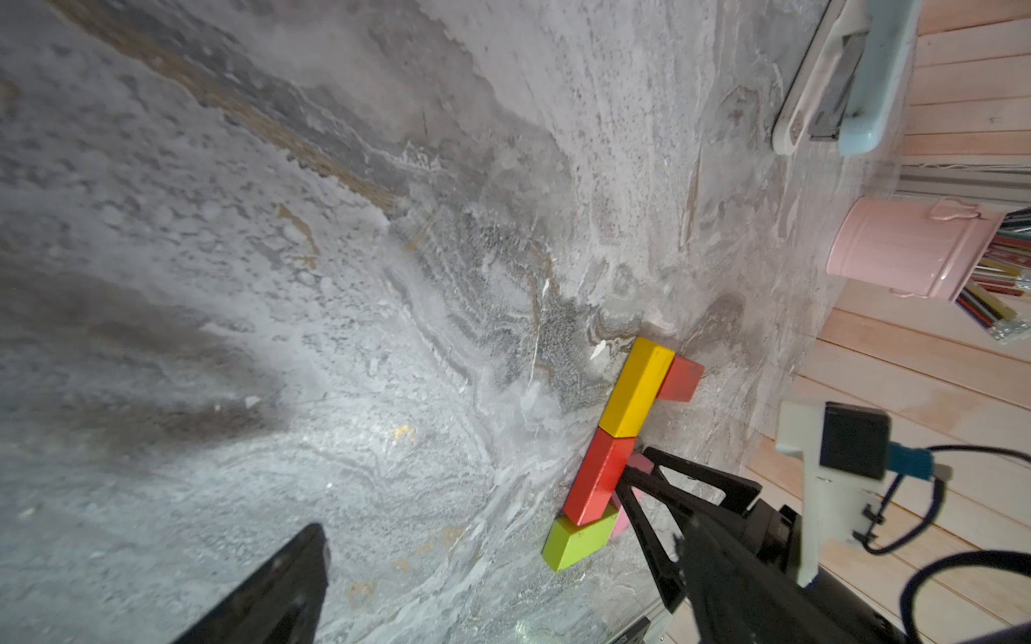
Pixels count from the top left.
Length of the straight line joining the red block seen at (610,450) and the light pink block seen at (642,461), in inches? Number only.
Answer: 2.5
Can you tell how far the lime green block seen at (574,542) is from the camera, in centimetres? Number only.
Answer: 23.7
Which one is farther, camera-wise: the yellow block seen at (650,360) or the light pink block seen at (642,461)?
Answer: light pink block
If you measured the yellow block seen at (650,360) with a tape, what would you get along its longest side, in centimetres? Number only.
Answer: 5.9
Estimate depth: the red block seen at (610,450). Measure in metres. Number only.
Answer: 0.224
